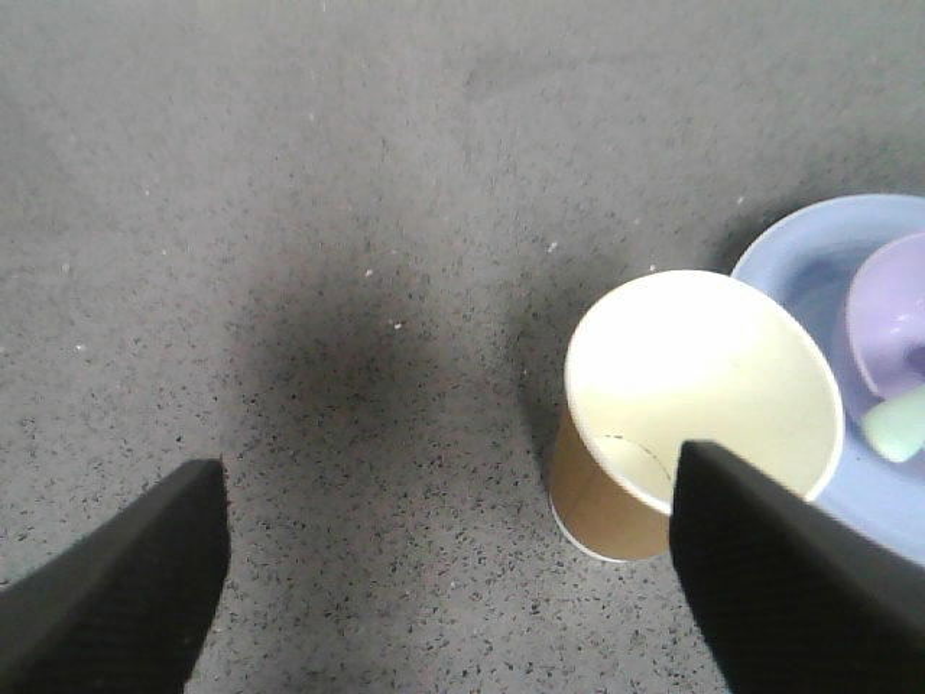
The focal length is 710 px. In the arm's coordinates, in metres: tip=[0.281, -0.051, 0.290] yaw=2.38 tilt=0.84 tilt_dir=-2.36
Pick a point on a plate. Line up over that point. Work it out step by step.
Plate: pixel (804, 260)
Where the gripper would land: (418, 605)
Offset right in the picture ≈ 0.206 m
Offset up in the picture ≈ 0.175 m
Picture right, in the arm's axes = (cos(yaw), sin(yaw)) = (cos(2.38), sin(2.38)) = (-0.724, 0.690)
Picture up, in the arm's axes = (-sin(yaw), cos(yaw)) = (-0.690, -0.724)
Move = offset right × picture right + offset up × picture up = 0.206 × (-0.724, 0.690) + 0.175 × (-0.690, -0.724) = (-0.270, 0.015) m
Goal = tip + move = (0.281, -0.051) + (-0.270, 0.015) = (0.011, -0.036) m
Length of the move = √((-0.270)² + 0.015²) = 0.270 m
Lined up to begin with (within 0.02 m)? 0.270 ≥ 0.02, so no
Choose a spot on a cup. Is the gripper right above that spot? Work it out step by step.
Cup: pixel (685, 354)
Where the gripper would land: (418, 605)
Offset right in the picture ≈ 0.098 m
Offset up in the picture ≈ 0.083 m
Picture right, in the arm's axes = (cos(yaw), sin(yaw)) = (cos(2.38), sin(2.38)) = (-0.724, 0.690)
Picture up, in the arm's axes = (-sin(yaw), cos(yaw)) = (-0.690, -0.724)
Move = offset right × picture right + offset up × picture up = 0.098 × (-0.724, 0.690) + 0.083 × (-0.690, -0.724) = (-0.128, 0.008) m
Goal = tip + move = (0.281, -0.051) + (-0.128, 0.008) = (0.153, -0.043) m
Length of the move = √((-0.128)² + 0.008²) = 0.128 m
Lined up (within 0.02 m)? 0.128 ≥ 0.02, so no
